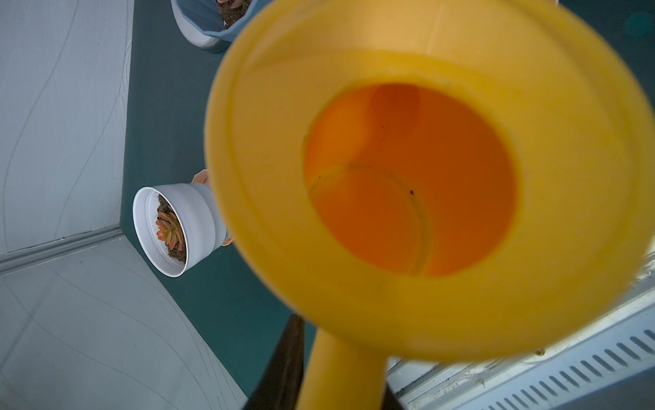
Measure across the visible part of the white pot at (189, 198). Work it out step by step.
True span ≈ 11.3 cm
Edges: (163, 185), (194, 264)
Span in pixels = √((194 - 163)² + (264 - 185)²) = 85 px
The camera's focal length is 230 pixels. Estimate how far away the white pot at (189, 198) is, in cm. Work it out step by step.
Depth = focal length · true span / span in pixels = 230 · 11.3 / 85 = 30.6 cm
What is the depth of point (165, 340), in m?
0.589
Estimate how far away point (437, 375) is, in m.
0.296
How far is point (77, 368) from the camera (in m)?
0.488
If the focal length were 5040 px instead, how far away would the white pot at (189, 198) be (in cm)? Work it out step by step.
Depth = focal length · true span / span in pixels = 5040 · 11.3 / 85 = 670.0 cm
